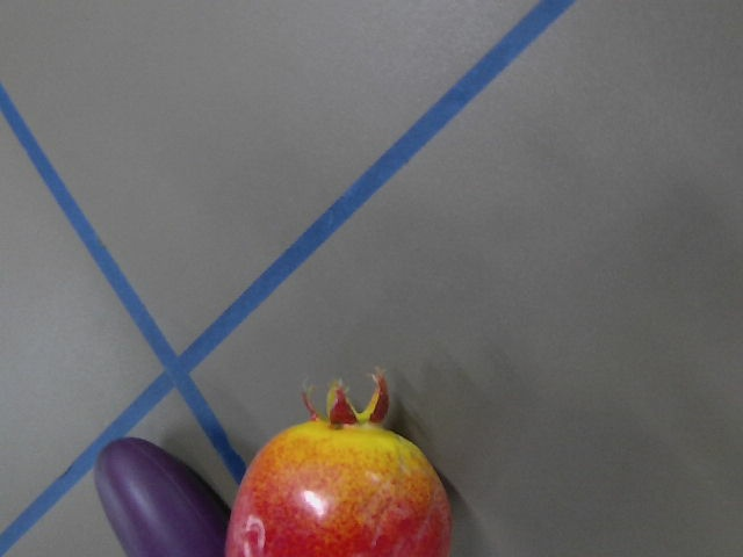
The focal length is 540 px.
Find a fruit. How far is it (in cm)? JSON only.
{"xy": [160, 507], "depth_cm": 22.5}
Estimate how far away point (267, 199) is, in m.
0.247
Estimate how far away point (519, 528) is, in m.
0.204
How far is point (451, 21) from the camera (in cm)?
21.8
